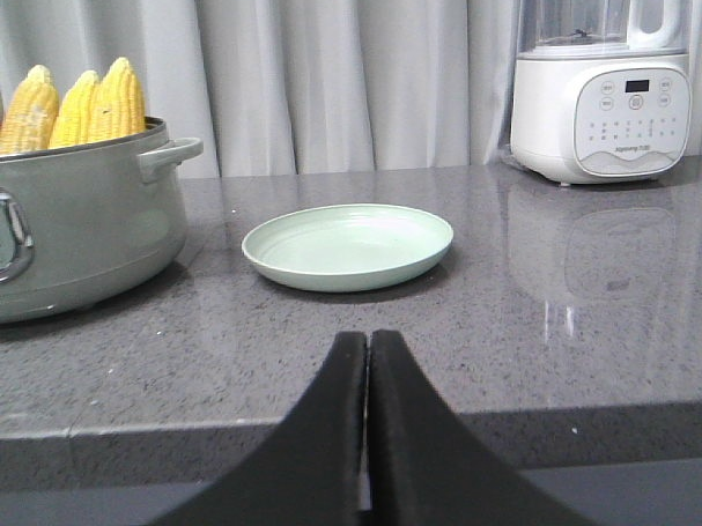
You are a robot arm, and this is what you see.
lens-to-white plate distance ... 565mm
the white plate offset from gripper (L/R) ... left by 22mm
